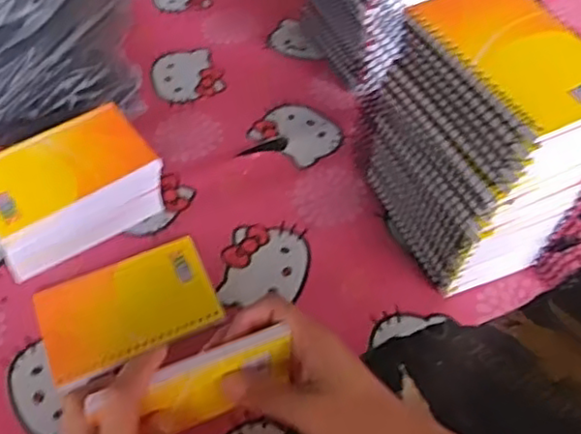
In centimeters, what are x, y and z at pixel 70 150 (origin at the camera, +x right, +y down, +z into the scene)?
(-18.1, -5.5, 52.3)

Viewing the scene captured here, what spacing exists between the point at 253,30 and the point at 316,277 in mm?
328

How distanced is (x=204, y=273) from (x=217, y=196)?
8.3cm

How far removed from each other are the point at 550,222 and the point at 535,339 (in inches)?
3.60

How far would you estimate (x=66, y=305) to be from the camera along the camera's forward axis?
0.509 m

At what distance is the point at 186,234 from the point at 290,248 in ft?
0.292

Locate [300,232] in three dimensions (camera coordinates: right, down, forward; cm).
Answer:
(0.8, 1.2, 56.8)

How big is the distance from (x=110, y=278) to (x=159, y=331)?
2.40 inches

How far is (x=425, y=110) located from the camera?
444 millimetres

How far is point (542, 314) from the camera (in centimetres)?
53.6

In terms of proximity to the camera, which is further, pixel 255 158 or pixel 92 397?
pixel 255 158

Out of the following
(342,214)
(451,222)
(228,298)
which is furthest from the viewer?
(342,214)

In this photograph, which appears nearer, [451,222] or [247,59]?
[451,222]

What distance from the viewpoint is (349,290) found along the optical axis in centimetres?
53.5

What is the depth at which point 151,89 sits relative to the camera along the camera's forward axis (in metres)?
0.663

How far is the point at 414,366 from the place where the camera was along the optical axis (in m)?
0.503

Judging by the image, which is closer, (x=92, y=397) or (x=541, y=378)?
(x=92, y=397)

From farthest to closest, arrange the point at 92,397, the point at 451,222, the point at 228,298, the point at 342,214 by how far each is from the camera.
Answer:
the point at 342,214
the point at 228,298
the point at 451,222
the point at 92,397

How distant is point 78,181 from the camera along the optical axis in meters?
0.509

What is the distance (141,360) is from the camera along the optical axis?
1.319 feet

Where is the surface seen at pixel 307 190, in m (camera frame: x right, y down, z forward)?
(0.015, -0.025, 0.595)

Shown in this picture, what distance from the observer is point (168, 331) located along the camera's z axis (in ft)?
1.662

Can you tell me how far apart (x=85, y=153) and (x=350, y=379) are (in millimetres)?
274
